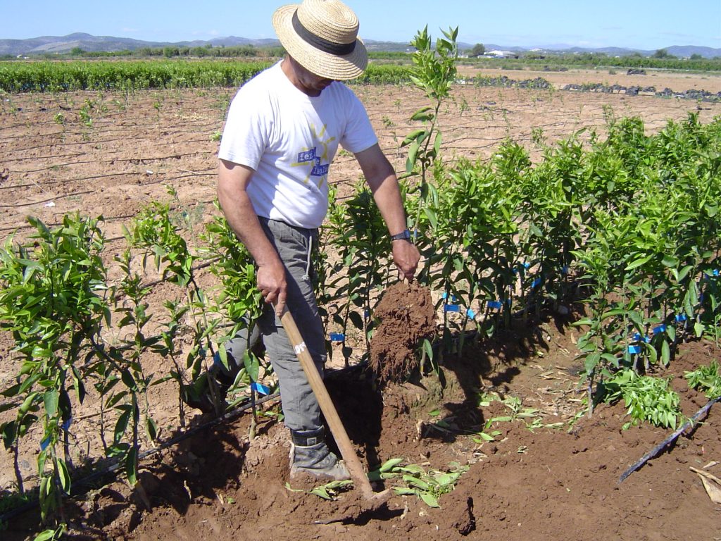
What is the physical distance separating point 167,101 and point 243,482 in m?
17.8

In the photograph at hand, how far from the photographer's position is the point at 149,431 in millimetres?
2703

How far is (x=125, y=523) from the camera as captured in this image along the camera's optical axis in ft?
8.47

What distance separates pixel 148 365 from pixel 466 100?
17.9 m

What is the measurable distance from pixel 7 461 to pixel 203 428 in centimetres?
100

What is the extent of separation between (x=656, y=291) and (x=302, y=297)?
8.43 ft

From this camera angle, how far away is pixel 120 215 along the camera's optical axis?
7.12 meters

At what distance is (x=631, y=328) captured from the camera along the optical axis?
3.44 metres

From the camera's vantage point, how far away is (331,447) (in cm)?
317

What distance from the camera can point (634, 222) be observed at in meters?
3.33

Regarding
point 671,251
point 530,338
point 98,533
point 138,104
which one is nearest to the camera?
point 98,533

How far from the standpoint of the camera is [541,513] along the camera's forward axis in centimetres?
267

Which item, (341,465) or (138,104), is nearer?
(341,465)

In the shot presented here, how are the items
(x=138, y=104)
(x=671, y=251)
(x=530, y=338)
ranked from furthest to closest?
1. (x=138, y=104)
2. (x=530, y=338)
3. (x=671, y=251)

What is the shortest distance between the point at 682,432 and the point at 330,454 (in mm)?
1871

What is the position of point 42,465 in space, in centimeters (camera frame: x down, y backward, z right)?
(74, -224, -121)

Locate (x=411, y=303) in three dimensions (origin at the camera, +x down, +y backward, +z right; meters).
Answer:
(0.16, -2.89, 0.25)

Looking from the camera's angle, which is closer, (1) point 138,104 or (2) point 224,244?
(2) point 224,244

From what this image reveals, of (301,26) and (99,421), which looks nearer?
(301,26)

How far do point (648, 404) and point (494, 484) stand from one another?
0.99 metres

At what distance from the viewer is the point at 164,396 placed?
3.60 m

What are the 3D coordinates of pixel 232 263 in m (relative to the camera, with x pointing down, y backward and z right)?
(-0.03, -2.77, -0.60)

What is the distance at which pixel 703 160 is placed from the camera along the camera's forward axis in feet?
15.8
